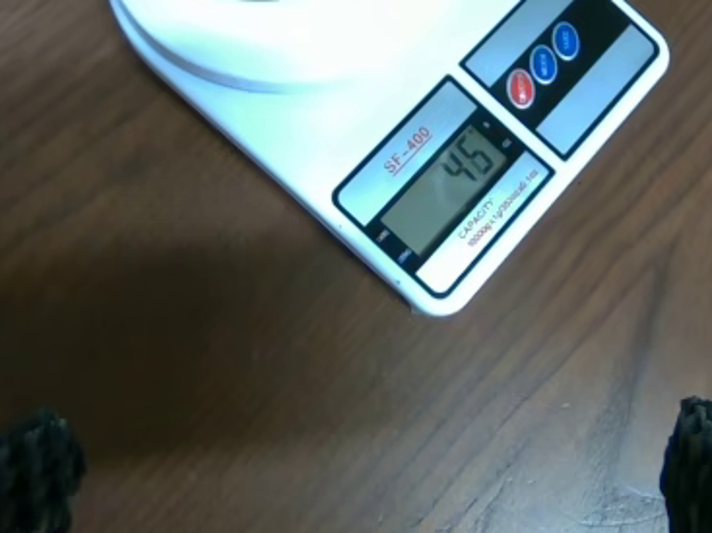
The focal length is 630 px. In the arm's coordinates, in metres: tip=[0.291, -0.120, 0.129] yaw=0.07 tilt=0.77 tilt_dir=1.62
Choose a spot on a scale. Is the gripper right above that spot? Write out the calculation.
Scale: pixel (421, 90)
Spot straight below the gripper: (365, 437)
Gap right in the picture ~ 0.020 m
Gap up in the picture ~ 0.125 m
Picture right, in the arm's axes = (cos(yaw), sin(yaw)) = (cos(0.07), sin(0.07)) = (0.998, 0.070)
Picture up, in the arm's axes = (-sin(yaw), cos(yaw)) = (-0.070, 0.998)
Move = gap right * picture right + gap up * picture up = 0.020 * (0.998, 0.070) + 0.125 * (-0.070, 0.998) = (0.011, 0.126) m
Target = tip + move = (0.291, -0.120) + (0.011, 0.126) = (0.302, 0.006) m
Distance to move = sqrt(0.011**2 + 0.126**2) = 0.126 m
Lined up (within 0.02 m)? 0.126 >= 0.02, so no
